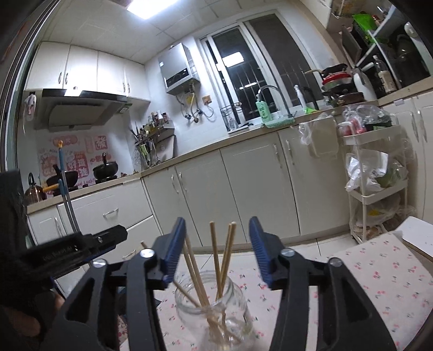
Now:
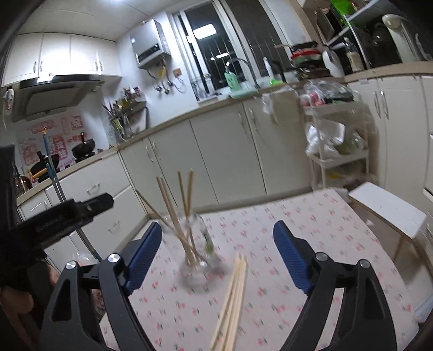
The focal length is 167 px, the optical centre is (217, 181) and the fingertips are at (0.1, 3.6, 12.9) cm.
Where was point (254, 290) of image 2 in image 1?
out of view
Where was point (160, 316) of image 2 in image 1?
out of view
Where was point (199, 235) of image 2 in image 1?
[235, 310]
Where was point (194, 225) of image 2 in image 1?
[230, 302]
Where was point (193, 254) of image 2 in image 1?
[222, 331]
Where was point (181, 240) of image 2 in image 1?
[209, 319]
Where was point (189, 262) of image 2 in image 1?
[215, 338]
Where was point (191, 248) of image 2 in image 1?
[220, 325]
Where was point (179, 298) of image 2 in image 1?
out of view
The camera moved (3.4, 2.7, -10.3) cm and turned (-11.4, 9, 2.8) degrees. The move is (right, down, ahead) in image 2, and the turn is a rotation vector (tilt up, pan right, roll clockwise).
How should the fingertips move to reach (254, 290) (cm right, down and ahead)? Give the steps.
Match in image 1: out of view, so can't triangulate
Estimated depth ≈ 21.5 cm
Right of the camera ≈ 5.8 cm
Down from the camera ≈ 17.1 cm
From the fingertips = (right, down, depth) - fingertips = (5.8, 17.1, 21.5) - (0.1, 3.6, 12.9) = (5.7, 13.5, 8.6) cm
Is that point where the fingertips would close? no
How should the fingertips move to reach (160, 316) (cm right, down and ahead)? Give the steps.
Match in image 1: out of view, so can't triangulate
Estimated depth ≈ 19.7 cm
Right of the camera ≈ -9.5 cm
Down from the camera ≈ 22.7 cm
From the fingertips = (right, down, depth) - fingertips = (-9.5, 22.7, 19.7) - (0.1, 3.6, 12.9) = (-9.6, 19.1, 6.8) cm
Is that point where the fingertips would close? no
